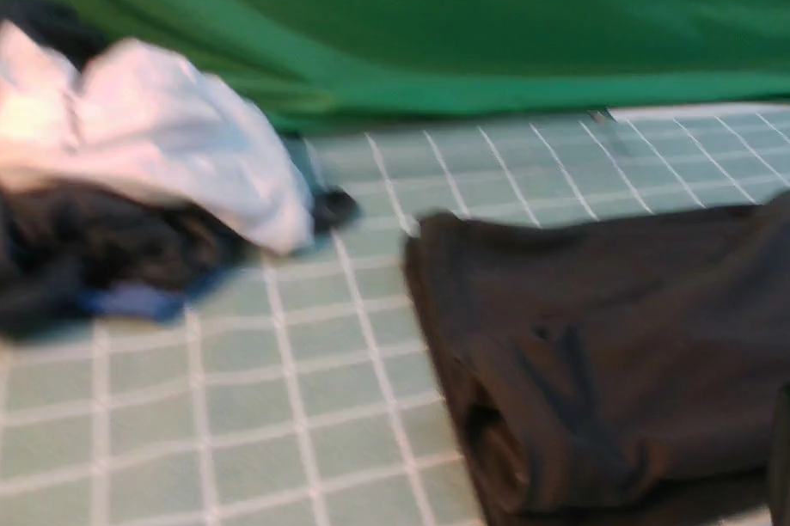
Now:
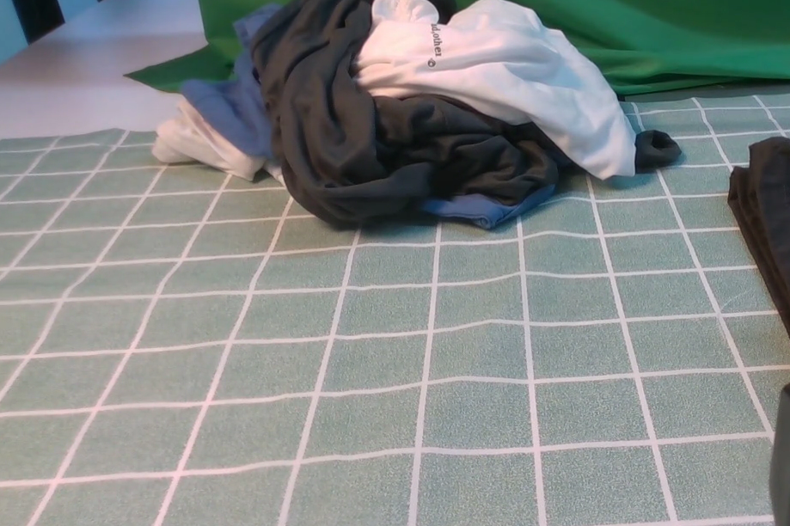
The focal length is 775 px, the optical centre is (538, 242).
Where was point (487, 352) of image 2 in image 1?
[162, 486]
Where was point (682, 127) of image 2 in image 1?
[359, 175]
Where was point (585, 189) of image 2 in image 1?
[260, 260]
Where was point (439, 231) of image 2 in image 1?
[98, 331]
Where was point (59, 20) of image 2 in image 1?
out of view
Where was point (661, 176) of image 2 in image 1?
[337, 238]
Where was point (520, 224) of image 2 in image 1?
[189, 309]
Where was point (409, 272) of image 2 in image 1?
[72, 392]
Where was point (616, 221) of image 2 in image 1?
[294, 301]
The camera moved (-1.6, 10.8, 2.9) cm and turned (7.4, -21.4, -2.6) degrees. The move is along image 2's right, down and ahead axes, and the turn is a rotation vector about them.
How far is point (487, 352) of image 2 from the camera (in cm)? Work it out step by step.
Match in image 1: (162, 486)
Lens distortion: small
Corrected for the turn = (162, 486) rotated by (-7.4, 21.4, 2.6) degrees = (457, 560)
Shift in y = 560 - 352 = 208 px
Pixels from centre = 560 - 242 = 318 px
Depth = (focal length × move down - pixels from centre × move ahead) / shift = (775 × 10.8 - 318 × 2.9) / 208 = (8370 - 922.2) / 208 = 7447.8 / 208 = 35.8 cm
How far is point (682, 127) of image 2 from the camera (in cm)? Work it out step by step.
Match in image 1: (359, 175)
Lens distortion: small
Corrected for the turn = (359, 175) rotated by (-7.4, 21.4, 2.6) degrees = (654, 275)
Shift in y = 275 - 127 = 148 px
Pixels from centre = 275 - 242 = 33 px
Depth = (focal length × move down - pixels from centre × move ahead) / shift = (775 × 10.8 - 33 × 2.9) / 148 = (8370 - 95.7) / 148 = 8274.3 / 148 = 55.9 cm
